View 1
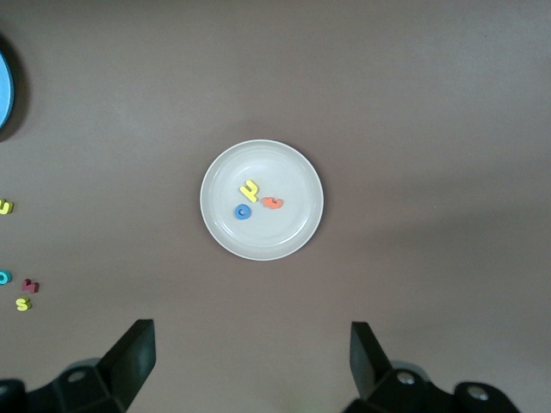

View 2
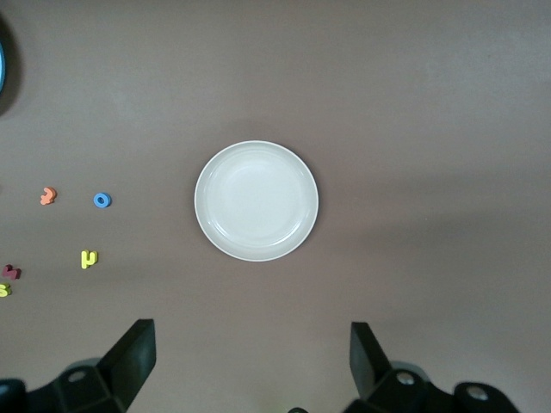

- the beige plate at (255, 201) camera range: 55 centimeters
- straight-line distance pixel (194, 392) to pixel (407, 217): 52 centimeters
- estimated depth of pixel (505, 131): 53 centimeters
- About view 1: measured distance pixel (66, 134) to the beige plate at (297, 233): 42 centimeters
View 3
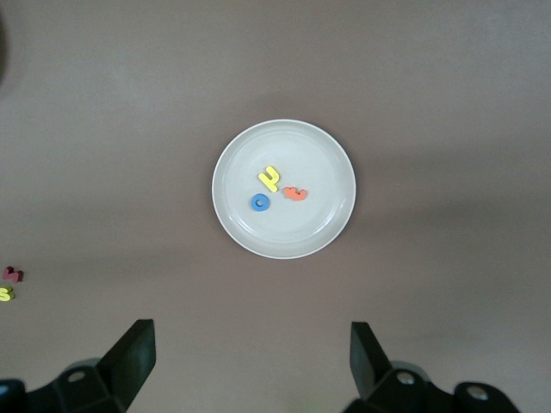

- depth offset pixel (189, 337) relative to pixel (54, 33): 12 centimeters
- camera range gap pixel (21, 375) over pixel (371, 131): 14 centimeters
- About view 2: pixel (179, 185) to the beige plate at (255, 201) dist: 13 centimeters
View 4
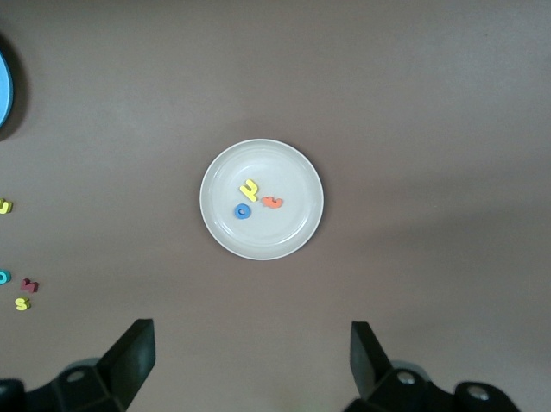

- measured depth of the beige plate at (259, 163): 54 centimeters
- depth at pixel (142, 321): 15 centimeters
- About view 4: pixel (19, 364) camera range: 66 centimeters
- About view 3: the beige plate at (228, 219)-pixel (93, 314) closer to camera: the beige plate at (228, 219)
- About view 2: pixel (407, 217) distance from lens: 56 centimeters
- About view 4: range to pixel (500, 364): 60 centimeters
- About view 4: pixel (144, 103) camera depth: 54 centimeters
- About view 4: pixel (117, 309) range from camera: 62 centimeters
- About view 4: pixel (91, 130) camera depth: 55 centimeters
